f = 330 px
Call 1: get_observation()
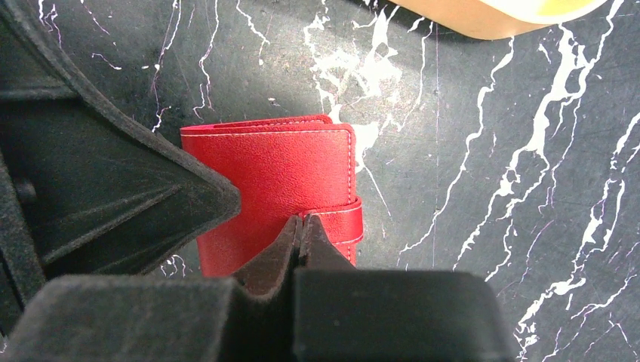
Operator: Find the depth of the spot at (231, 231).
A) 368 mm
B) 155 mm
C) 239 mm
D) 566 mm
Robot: B
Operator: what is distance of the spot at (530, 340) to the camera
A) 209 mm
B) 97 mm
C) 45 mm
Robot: A
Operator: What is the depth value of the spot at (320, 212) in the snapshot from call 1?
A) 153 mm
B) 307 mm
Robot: A
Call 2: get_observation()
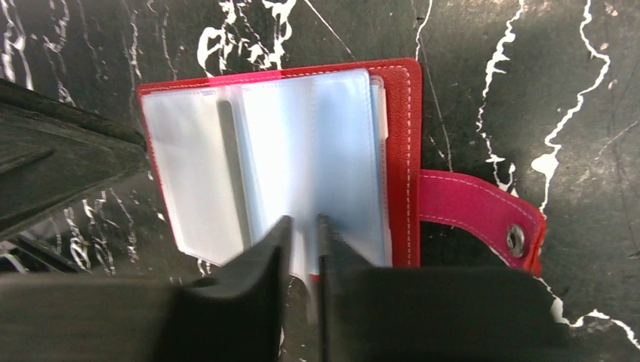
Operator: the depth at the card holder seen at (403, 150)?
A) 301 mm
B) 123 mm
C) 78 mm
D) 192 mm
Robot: B
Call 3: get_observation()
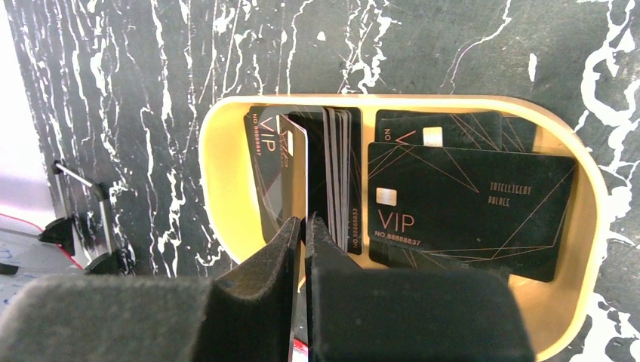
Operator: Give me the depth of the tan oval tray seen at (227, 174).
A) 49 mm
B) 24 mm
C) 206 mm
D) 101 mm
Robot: C
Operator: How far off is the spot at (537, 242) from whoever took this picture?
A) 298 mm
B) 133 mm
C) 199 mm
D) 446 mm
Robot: B
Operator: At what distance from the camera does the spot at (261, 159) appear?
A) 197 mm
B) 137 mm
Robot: A
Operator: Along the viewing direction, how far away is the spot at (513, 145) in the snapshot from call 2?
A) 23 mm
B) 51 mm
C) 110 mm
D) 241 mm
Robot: C
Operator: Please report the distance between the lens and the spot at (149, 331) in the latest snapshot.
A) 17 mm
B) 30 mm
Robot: B
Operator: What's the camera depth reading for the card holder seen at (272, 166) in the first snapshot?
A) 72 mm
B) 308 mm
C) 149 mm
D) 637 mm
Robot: C
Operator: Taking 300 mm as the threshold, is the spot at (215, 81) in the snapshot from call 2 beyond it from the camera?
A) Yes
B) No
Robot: B
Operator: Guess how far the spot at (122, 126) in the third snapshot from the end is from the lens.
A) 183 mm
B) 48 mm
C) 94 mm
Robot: C
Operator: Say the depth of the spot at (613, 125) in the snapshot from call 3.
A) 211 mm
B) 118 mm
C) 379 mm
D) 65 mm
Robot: B
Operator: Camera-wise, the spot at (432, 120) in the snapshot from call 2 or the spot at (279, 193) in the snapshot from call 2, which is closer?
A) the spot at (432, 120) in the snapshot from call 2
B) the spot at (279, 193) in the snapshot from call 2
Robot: A
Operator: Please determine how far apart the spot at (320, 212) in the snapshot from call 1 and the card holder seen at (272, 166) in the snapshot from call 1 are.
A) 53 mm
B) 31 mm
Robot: B
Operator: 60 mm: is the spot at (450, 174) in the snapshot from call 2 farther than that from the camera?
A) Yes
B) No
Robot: A
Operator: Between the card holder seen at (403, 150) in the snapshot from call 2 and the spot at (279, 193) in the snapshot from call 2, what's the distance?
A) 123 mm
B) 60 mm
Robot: B
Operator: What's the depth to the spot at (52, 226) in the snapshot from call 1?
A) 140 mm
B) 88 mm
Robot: B
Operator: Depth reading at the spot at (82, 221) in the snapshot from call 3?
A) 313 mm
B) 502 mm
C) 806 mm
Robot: B
